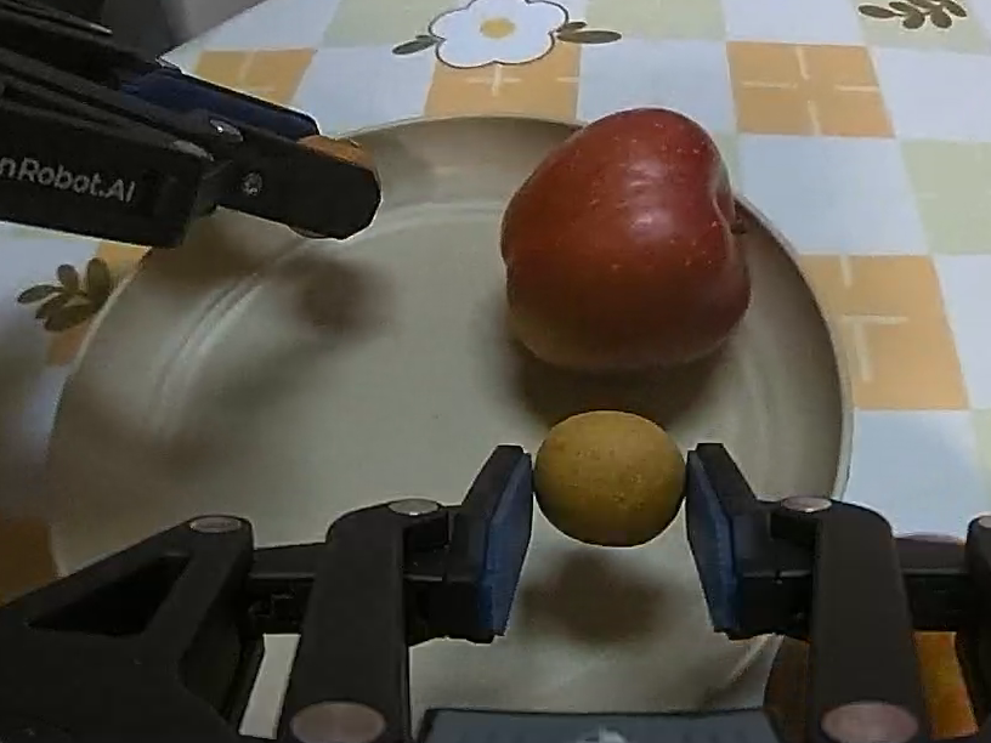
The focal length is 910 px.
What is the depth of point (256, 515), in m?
0.204
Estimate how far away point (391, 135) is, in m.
0.268
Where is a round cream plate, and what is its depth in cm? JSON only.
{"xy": [279, 376], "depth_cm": 23.1}
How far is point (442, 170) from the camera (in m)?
0.269
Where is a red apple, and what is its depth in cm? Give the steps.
Position in the image: (617, 239)
Endpoints: (603, 117), (639, 369)
Apparent size = √((639 − 603)² + (369 − 117)²) = 255 px
Real size ≈ 5.8 cm
Depth = focal length × real size ÷ apparent size = 910 × 5.8 ÷ 255 = 20.7 cm
